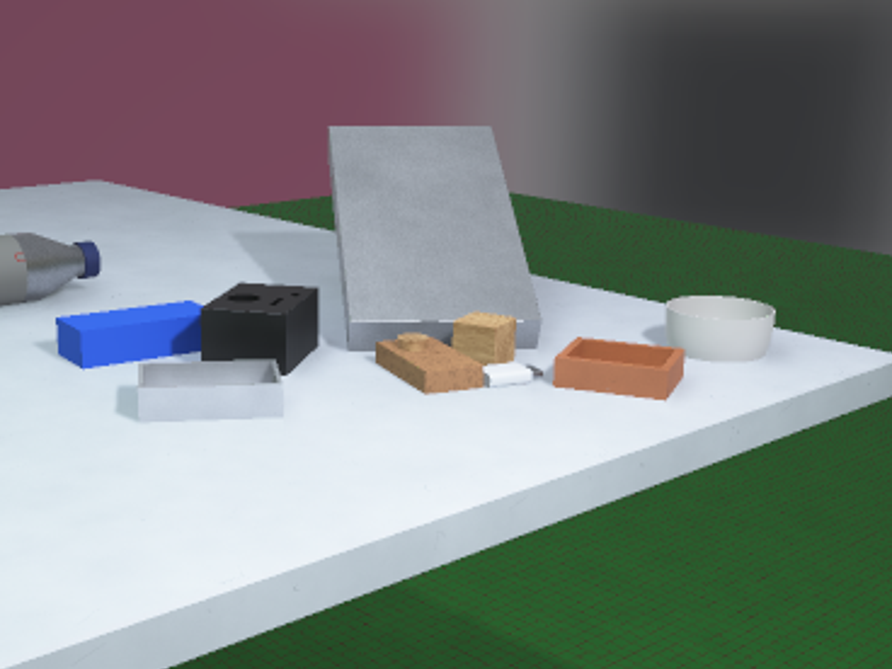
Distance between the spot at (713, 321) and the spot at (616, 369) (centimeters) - 11 cm
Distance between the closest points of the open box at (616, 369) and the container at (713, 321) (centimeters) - 5 cm
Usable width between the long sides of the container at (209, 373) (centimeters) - 5 cm
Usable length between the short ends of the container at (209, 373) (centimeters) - 8 cm
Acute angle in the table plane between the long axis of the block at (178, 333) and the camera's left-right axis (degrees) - 36 deg
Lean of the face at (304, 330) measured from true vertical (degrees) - 0 deg
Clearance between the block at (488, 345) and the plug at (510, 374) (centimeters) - 1 cm
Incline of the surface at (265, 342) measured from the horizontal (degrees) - 90 deg
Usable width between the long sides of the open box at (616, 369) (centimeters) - 5 cm
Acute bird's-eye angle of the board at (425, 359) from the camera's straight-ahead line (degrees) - 27 deg
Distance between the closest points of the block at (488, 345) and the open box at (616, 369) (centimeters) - 4 cm
